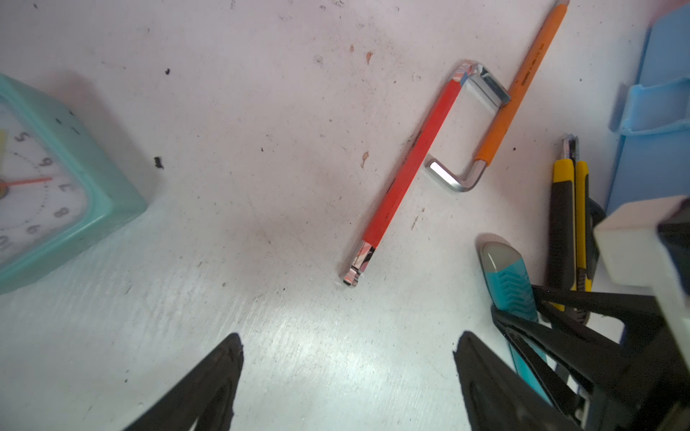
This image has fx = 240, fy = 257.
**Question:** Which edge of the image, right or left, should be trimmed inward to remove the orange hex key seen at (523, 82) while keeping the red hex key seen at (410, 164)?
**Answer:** right

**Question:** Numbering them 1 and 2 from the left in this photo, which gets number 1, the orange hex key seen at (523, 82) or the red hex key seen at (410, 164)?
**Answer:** the red hex key

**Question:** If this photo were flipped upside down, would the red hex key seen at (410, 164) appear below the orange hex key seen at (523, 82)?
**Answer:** no

